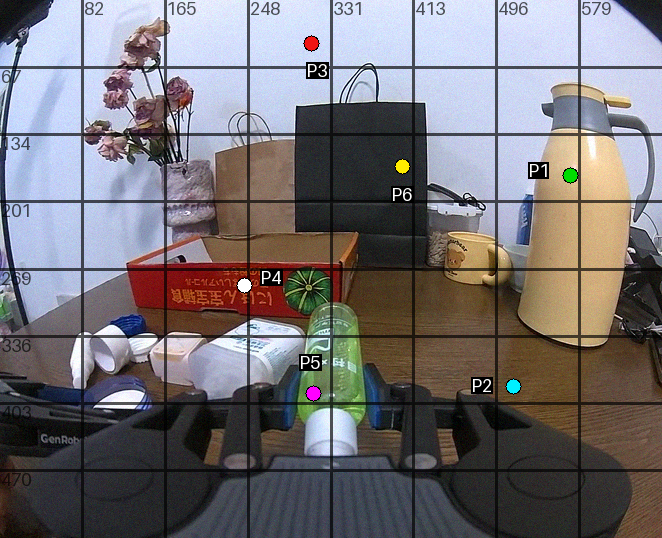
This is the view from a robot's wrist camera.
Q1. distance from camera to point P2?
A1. 9.0 in

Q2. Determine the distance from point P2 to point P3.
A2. 30.5 in

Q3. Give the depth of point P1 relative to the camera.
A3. 9.4 in

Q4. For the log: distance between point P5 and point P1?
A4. 13.3 in

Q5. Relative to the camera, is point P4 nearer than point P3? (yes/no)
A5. yes

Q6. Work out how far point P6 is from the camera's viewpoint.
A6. 20.5 in

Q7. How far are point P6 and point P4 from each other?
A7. 14.2 in

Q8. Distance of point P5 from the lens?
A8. 4.7 in

